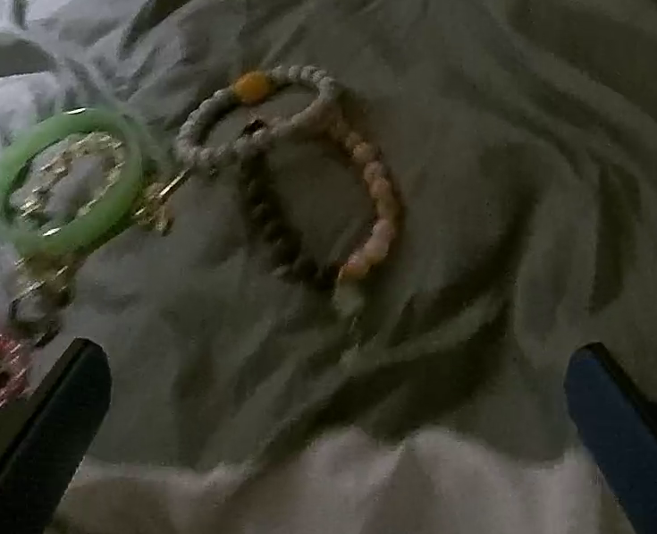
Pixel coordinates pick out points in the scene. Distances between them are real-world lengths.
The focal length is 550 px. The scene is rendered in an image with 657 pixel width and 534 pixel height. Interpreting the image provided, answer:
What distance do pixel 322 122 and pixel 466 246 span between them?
0.07 metres

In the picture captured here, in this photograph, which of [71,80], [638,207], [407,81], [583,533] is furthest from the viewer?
[71,80]

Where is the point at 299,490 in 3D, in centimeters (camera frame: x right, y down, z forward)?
(-0.8, 6.1, 14.1)

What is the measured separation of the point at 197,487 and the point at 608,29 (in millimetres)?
210

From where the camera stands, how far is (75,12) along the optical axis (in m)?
0.25

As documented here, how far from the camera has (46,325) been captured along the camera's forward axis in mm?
192

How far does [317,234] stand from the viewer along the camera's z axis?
0.612 ft

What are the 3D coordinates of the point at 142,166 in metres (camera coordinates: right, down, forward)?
(-0.075, -0.039, 0.211)

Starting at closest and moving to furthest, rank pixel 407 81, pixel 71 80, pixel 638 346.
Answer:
pixel 638 346, pixel 407 81, pixel 71 80

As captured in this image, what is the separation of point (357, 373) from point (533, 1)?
0.15 m

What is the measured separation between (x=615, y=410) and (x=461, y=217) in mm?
102

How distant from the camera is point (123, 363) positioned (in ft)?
0.58

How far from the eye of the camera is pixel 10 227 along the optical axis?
0.21m

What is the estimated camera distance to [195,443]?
158 mm

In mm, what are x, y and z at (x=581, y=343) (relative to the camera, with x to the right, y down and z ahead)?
(72, 23, 146)

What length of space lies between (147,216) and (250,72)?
0.08 m

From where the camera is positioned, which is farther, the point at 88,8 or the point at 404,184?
the point at 88,8

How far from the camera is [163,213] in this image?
203 mm

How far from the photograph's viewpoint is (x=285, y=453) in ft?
0.48

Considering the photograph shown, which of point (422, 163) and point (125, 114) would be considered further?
point (125, 114)

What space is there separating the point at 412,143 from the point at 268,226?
6.1 centimetres

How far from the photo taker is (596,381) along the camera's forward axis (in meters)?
0.10
